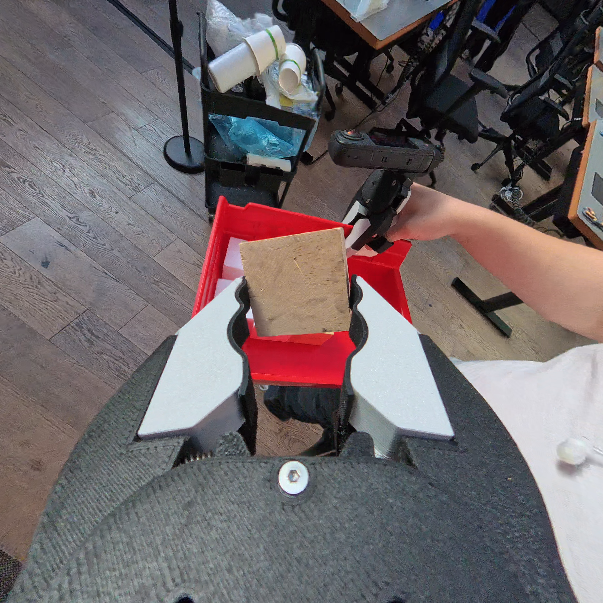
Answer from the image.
Operator: how far away is the point at <154, 118> from the camera in this shot
A. 4.7 feet
B. 2.2 feet
C. 1.0 feet
Robot: A. 4.7 feet
Operator: From the camera, how far is the point at <293, 108>?
A. 2.7 feet
B. 0.8 feet
C. 1.8 feet
D. 1.2 feet
Robot: A. 2.7 feet
Operator: Give me the depth of the point at <416, 412>.
A. 0.2 feet
B. 0.1 feet
Robot: A. 0.2 feet
